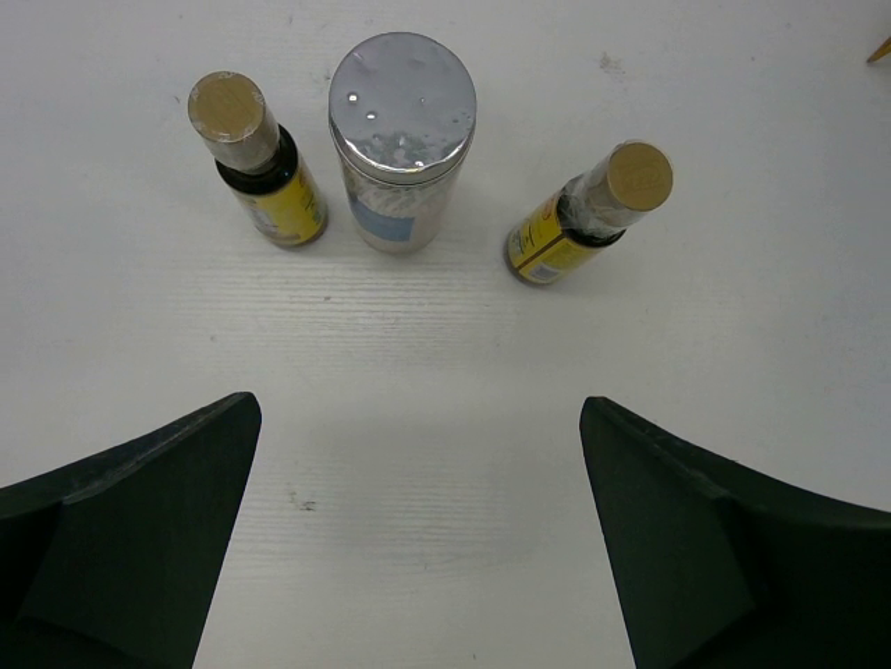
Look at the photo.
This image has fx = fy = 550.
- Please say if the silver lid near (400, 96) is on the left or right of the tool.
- left
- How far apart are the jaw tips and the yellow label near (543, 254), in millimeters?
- 169 millimeters
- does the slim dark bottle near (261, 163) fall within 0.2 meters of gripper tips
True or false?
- true
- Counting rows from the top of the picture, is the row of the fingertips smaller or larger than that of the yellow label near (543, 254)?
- larger
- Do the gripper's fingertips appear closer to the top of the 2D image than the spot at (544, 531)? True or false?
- true
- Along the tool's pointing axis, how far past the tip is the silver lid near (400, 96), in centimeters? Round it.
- 12 centimeters
